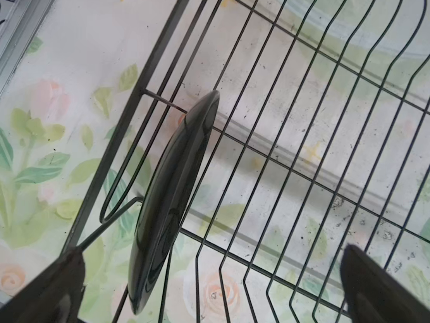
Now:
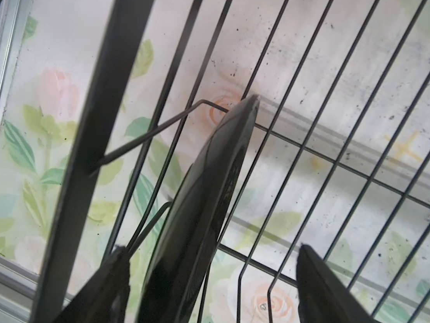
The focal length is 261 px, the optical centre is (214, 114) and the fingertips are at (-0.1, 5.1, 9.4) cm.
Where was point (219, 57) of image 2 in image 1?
[188, 81]
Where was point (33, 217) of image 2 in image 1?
out of view
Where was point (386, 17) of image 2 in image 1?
[296, 64]
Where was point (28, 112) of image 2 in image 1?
[16, 114]
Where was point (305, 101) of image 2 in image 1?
[247, 117]
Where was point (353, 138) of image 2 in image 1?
[277, 144]
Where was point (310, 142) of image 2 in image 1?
[250, 142]
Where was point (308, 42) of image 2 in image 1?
[247, 75]
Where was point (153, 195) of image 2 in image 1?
[126, 191]
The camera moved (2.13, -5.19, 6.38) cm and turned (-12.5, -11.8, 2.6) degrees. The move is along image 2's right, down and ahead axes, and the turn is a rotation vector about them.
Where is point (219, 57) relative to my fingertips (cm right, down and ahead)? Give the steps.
Match in image 1: (188, 81)
Lens distortion: small
Corrected for the turn = (188, 81) rotated by (12.5, 11.8, -2.6) degrees = (239, 20)
Shift in y = 20 - 57 = -37 px
Pixels from centre = 20 - 114 = -94 px
Depth = (focal length × move down - pixels from centre × move ahead) / shift = (261 × (-5.19) - (-94) × 6.38) / (-37) = (-1354.59 - (-599.72)) / (-37) = -754.87 / (-37) = 20.4 cm
Right of the camera ≈ 0.4 cm
Down from the camera ≈ -4.1 cm
Offset = (right, down, depth) - fingertips = (0.4, -4.1, 20.4) - (-0.1, 5.1, 9.4) = (0.5, -9.2, 11.0) cm
Would the fingertips close on that exact spot? no
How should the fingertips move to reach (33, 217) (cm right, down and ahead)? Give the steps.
Match in image 1: out of view, so can't triangulate
Estimated depth ≈ 25.7 cm
Right of the camera ≈ -17.8 cm
Down from the camera ≈ 9.5 cm
Offset = (right, down, depth) - fingertips = (-17.8, 9.5, 25.7) - (-0.1, 5.1, 9.4) = (-17.7, 4.4, 16.3) cm
Would the fingertips close on that exact spot? no
